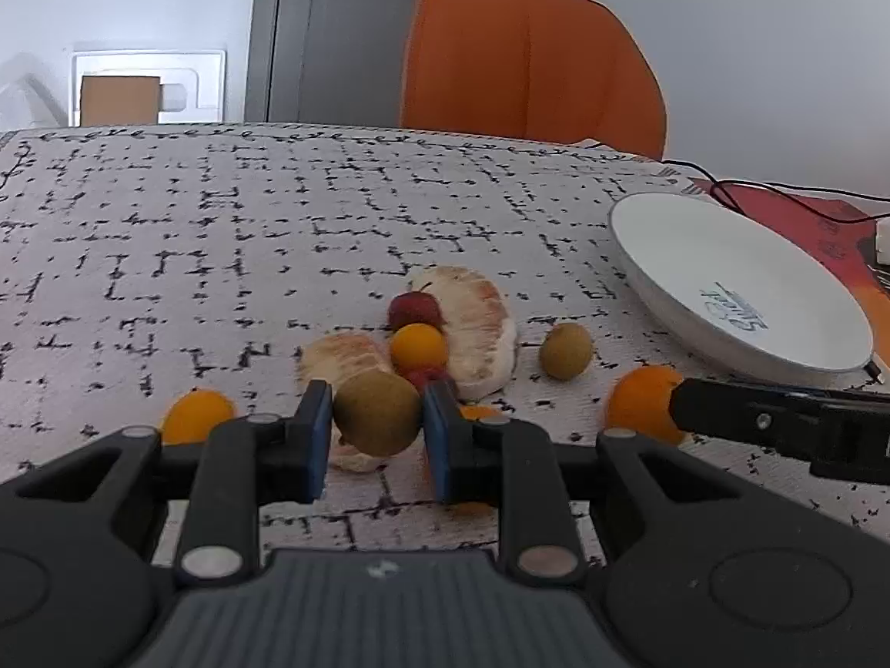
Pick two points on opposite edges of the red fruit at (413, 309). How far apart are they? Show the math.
Physical size ≈ 2.4 cm
Endpoints: (388, 311), (439, 308)
Size in the image = sqrt((439 - 388)^2 + (311 - 308)^2) = 51 px
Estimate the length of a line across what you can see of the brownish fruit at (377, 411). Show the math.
Physical size ≈ 2.1 cm
Endpoints: (355, 446), (400, 378)
Size in the image = sqrt((400 - 355)^2 + (446 - 378)^2) = 82 px
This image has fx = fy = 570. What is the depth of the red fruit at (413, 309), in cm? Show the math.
Depth = focal length * physical size / size in the image = 570 * 2.4 / 51 = 26.8 cm
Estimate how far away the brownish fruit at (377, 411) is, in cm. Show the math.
Depth = focal length * physical size / size in the image = 570 * 2.1 / 82 = 14.6 cm
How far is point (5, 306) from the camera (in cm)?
24.1
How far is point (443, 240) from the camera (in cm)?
36.2
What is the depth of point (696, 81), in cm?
110.7
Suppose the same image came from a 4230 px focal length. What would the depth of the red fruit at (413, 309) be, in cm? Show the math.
Depth = focal length * physical size / size in the image = 4230 * 2.4 / 51 = 199.1 cm
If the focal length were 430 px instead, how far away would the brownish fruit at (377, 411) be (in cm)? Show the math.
Depth = focal length * physical size / size in the image = 430 * 2.1 / 82 = 11.0 cm
